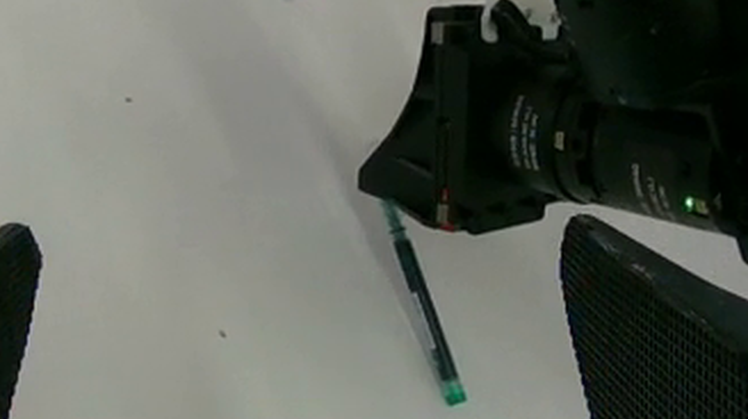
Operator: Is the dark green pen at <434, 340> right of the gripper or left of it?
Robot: Right.
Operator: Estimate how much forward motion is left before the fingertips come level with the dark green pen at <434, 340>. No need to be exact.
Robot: Approximately 13 centimetres.
